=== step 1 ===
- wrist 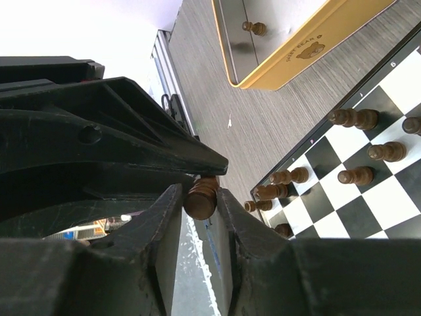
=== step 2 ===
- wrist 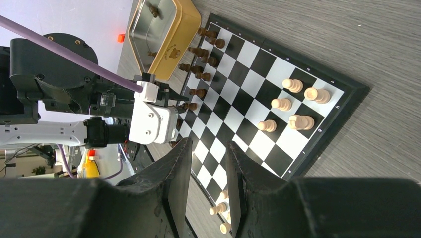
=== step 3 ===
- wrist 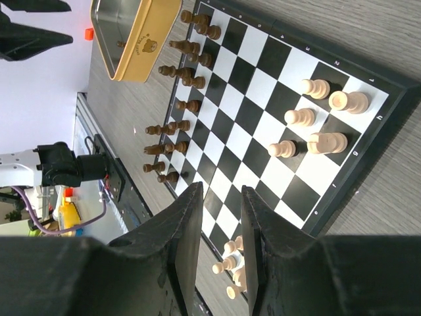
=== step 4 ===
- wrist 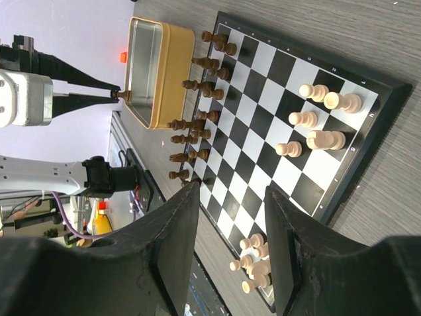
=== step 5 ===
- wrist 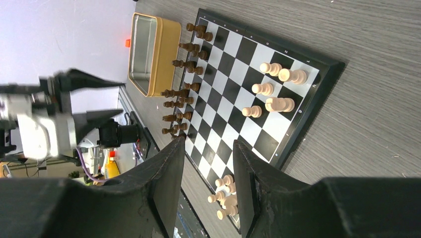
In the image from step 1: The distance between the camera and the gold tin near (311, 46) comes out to 265 mm.
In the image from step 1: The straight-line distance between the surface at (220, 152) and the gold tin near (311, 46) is 242 mm.
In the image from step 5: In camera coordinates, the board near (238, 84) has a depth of 320 mm.
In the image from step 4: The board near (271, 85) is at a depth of 313 mm.
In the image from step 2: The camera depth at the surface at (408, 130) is 199 mm.
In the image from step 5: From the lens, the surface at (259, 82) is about 287 mm away.
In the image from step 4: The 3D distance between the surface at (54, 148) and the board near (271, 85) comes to 848 mm.
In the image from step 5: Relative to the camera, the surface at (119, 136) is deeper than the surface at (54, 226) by 654 mm.
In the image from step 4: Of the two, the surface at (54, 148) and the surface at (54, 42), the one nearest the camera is the surface at (54, 42).
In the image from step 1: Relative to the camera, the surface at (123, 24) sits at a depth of 686 mm.
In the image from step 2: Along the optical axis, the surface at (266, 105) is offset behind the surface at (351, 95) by 76 mm.
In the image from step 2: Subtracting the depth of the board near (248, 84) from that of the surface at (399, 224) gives -289 mm.
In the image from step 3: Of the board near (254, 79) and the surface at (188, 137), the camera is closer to the board near (254, 79).
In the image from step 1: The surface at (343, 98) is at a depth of 252 mm.
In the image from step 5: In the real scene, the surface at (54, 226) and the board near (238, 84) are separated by 303 mm, point to point.
